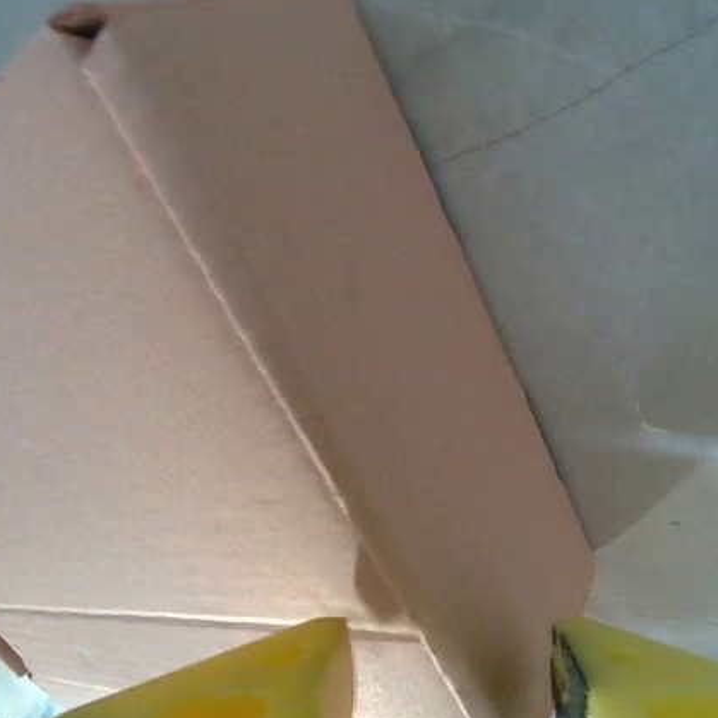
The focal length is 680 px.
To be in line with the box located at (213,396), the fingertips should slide 2.7 centimeters left.
